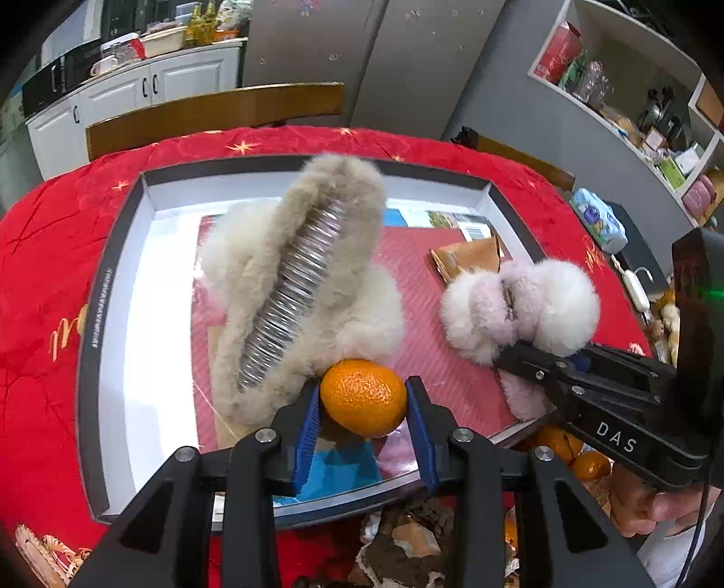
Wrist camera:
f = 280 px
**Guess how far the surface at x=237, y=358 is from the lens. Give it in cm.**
10.4 centimeters

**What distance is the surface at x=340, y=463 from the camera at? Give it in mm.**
114 millimeters

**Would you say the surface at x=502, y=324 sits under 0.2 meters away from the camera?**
Yes

